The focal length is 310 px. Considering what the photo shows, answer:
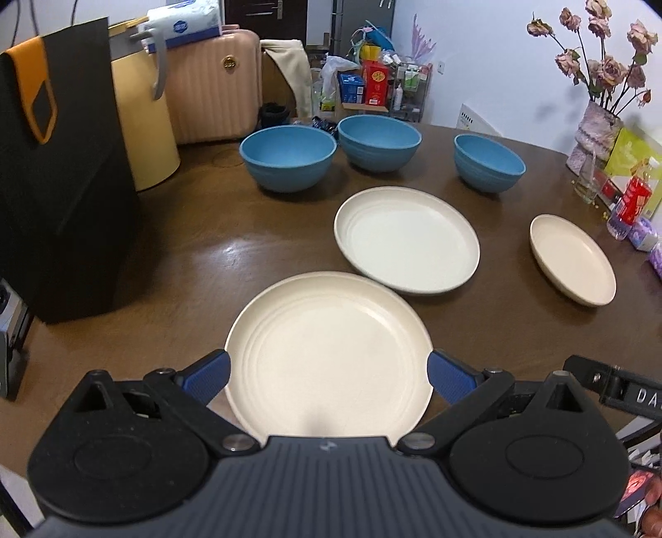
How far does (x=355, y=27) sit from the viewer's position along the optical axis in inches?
87.58

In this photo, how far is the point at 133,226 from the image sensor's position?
0.408 metres

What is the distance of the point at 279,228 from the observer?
1.362 ft

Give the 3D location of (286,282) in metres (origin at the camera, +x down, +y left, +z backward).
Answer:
(0.006, 0.048, -0.323)

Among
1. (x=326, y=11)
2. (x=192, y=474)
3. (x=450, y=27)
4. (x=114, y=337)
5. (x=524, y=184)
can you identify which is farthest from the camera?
(x=326, y=11)

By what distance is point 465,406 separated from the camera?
2.96 inches

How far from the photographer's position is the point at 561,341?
0.319 meters

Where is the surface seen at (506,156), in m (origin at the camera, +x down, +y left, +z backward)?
(-0.241, -0.351, -0.518)

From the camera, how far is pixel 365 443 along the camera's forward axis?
2.38 inches

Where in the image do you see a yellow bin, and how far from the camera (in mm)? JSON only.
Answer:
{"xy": [141, 120], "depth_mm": 383}

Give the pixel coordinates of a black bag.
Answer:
(62, 186)

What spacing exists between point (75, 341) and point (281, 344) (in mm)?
266

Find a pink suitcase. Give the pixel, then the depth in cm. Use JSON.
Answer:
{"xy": [215, 87], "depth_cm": 47.7}

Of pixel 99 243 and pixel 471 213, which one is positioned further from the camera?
pixel 471 213

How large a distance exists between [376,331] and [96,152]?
40.1 cm

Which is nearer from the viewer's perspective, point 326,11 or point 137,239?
point 137,239

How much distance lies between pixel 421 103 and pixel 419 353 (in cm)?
218.4

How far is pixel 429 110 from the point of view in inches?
73.13

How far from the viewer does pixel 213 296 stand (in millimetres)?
338

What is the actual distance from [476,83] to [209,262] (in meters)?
1.612
